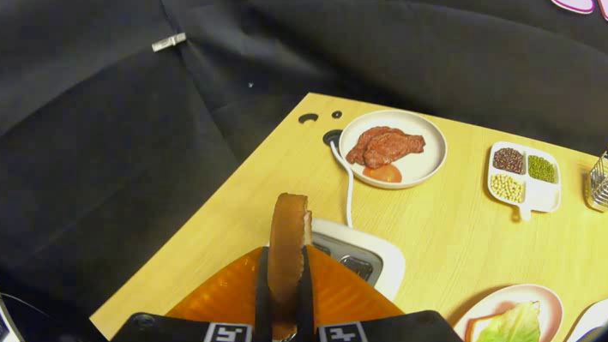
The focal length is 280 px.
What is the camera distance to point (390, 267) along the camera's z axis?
0.696 feet

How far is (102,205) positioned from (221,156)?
43.4cm

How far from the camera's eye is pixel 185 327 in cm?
6.8

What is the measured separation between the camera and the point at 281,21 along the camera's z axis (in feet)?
1.96

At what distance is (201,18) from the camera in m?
0.61

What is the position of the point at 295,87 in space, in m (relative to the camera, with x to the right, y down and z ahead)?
(-0.023, -0.274, 0.768)

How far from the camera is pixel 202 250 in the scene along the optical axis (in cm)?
43.6

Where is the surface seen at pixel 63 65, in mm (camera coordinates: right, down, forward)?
(-530, -246, 402)

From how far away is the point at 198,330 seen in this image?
0.221 ft

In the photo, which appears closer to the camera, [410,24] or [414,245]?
[414,245]

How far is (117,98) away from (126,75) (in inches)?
2.78

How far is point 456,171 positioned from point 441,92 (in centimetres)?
22.6

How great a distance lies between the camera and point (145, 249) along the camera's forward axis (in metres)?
0.74

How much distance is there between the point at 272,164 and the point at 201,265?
0.27 metres

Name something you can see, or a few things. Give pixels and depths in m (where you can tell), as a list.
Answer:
- wooden table (463, 231): 0.387 m
- bread (478, 322)
- leafy greens (510, 333)
- small wire basket (605, 179)
- pinkish plate (547, 304)
- toaster (364, 252): 0.225 m

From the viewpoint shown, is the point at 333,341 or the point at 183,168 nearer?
the point at 333,341

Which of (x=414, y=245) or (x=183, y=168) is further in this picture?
(x=183, y=168)

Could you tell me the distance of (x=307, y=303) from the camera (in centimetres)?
9.5
